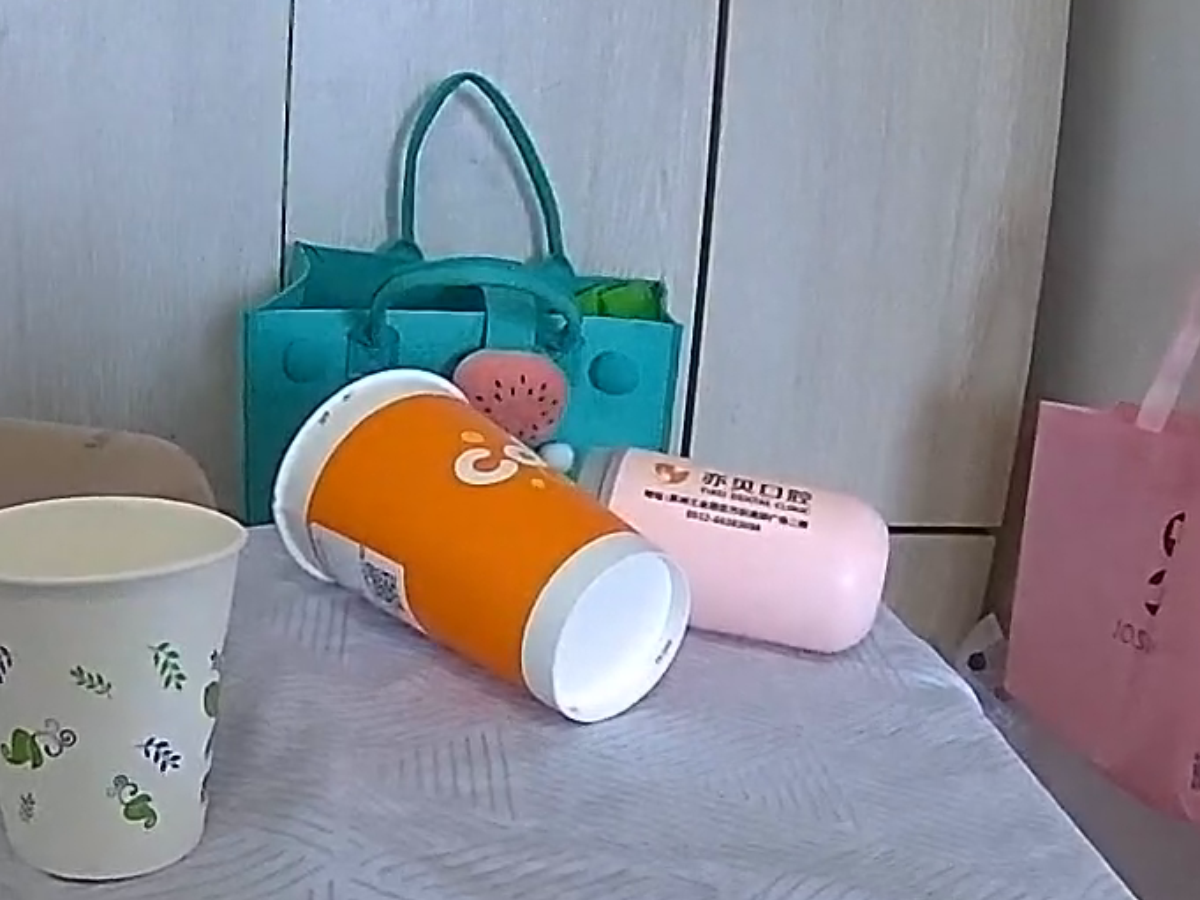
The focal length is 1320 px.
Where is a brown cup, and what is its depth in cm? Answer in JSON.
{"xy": [23, 464], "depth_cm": 39.1}
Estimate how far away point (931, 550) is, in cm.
121.5
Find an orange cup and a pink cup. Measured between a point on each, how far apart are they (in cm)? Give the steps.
Orange cup: pixel (480, 545), depth ~ 40.6 cm
Pink cup: pixel (762, 559), depth ~ 44.6 cm
Offset in the image plane ~ 9.9 cm
Depth offset = 44.6 - 40.6 = 4.0 cm
Total distance = sqrt(offset in the image plane**2 + depth offset**2) = sqrt(9.9**2 + 4.0**2) = 10.7 cm
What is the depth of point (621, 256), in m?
1.05
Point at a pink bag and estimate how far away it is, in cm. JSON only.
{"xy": [1167, 603], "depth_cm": 85.1}
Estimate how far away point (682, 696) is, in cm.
43.1
